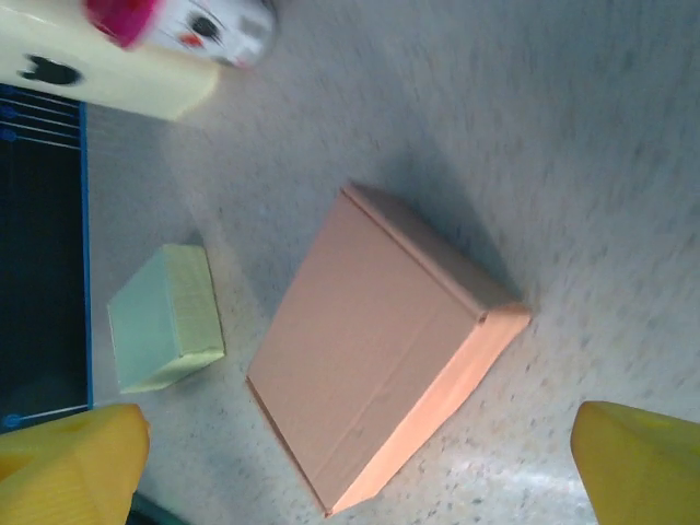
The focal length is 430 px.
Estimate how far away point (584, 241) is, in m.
0.182
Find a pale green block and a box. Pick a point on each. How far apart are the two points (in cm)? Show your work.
Pale green block: pixel (164, 316), depth ≈ 36.8 cm
Box: pixel (389, 327), depth ≈ 19.9 cm
Difference across the image ≈ 18.0 cm
Depth difference = 36.8 - 19.9 = 16.9 cm
Total distance = √(difference across the image² + depth difference²) = √(18.0² + 16.9²) = 24.7 cm
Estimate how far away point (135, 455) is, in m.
0.090
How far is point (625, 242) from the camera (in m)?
0.171
